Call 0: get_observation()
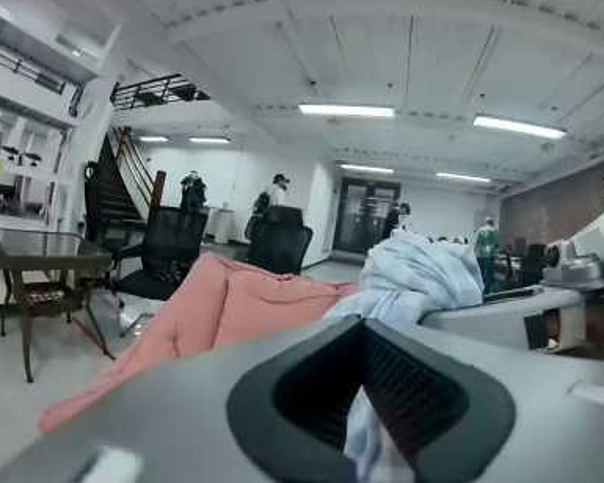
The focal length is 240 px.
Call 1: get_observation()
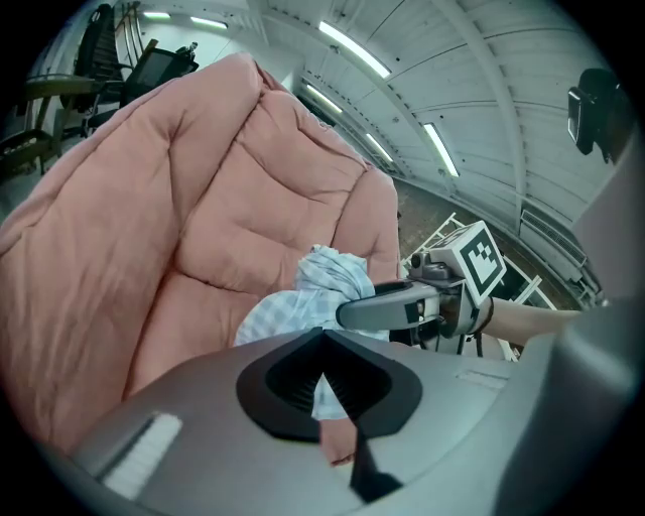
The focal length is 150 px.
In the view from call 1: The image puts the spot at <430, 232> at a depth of 11 feet.
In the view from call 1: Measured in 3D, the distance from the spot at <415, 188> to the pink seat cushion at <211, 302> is 19 feet.
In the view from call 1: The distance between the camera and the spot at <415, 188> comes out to 14 feet.
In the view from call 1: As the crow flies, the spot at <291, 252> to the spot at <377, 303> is 1 foot.
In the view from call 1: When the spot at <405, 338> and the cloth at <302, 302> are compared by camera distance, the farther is the spot at <405, 338>.
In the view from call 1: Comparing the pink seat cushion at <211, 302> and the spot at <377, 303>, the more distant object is the pink seat cushion at <211, 302>.
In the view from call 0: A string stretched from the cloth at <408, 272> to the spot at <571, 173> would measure 16 feet.
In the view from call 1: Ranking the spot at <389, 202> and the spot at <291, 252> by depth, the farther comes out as the spot at <389, 202>.
